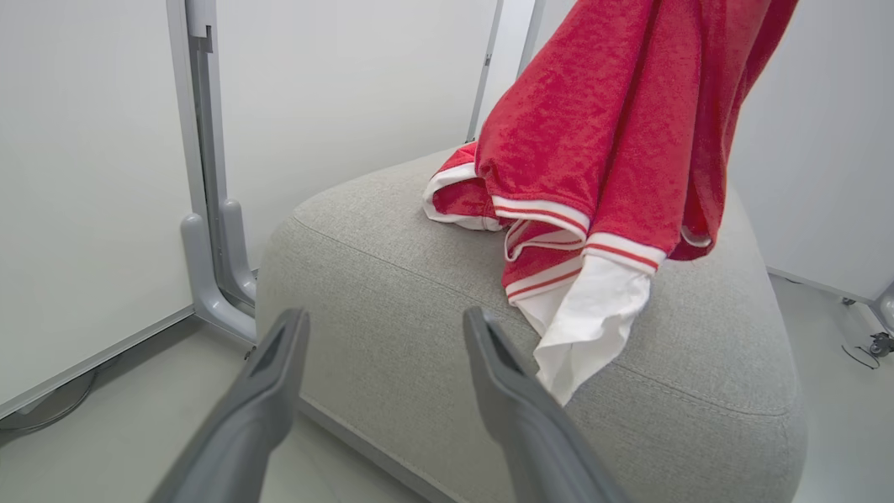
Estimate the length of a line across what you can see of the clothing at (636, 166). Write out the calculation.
Physical size ~ 18.3 cm
Endpoints: (522, 73), (717, 233)
Size in the image = sqrt((717 - 522)**2 + (233 - 73)**2) = 252 px
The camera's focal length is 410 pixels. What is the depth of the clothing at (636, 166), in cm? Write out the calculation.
Distance = focal length * physical size / size in the image = 410 * 18.3 / 252 = 29.8 cm
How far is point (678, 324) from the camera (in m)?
0.327
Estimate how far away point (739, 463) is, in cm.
27.6
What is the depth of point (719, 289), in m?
0.377
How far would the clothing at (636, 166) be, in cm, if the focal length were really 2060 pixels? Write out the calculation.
Distance = focal length * physical size / size in the image = 2060 * 18.3 / 252 = 149.6 cm
